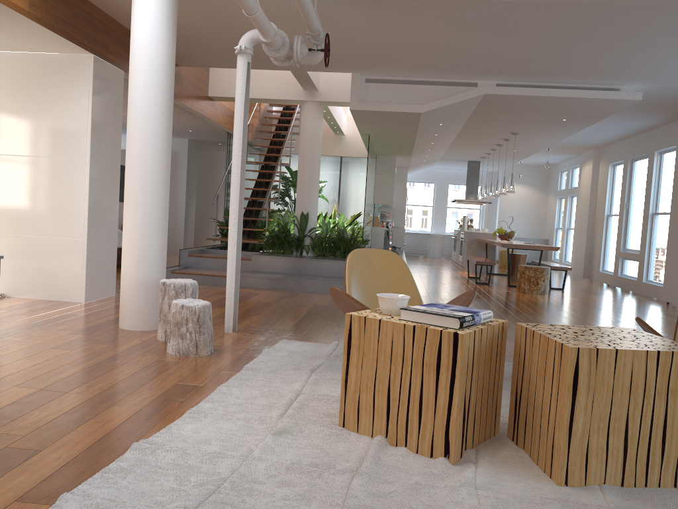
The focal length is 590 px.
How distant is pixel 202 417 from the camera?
262 centimetres

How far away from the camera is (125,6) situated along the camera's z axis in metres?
5.27

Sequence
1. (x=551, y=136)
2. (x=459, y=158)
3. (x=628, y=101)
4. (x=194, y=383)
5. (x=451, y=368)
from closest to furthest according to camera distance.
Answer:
(x=451, y=368), (x=194, y=383), (x=628, y=101), (x=551, y=136), (x=459, y=158)

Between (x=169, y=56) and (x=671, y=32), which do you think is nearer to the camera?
(x=169, y=56)

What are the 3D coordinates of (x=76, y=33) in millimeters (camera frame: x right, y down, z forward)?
(-2245, -1889, 5022)

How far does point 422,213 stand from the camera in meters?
17.1

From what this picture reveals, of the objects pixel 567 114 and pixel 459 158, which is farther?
pixel 459 158

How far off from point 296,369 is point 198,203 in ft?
33.7

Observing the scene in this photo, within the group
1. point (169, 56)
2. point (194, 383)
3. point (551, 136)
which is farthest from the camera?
point (551, 136)

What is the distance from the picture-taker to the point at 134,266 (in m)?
4.36

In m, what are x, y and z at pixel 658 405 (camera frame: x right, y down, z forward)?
(1.17, 0.56, 2.16)

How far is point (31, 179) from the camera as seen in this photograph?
215 inches

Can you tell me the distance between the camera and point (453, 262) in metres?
14.7

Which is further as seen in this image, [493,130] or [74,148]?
[493,130]

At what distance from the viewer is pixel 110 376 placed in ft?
10.4

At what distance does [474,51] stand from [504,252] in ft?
28.1

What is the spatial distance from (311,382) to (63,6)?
149 inches

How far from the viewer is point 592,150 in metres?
12.3

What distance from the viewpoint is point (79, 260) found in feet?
17.9

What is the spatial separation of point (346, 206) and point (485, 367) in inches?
410

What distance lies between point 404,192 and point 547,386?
40.6ft

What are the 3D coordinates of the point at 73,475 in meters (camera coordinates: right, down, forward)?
(-0.90, 0.75, 2.00)

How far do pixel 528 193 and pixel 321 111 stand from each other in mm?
9453
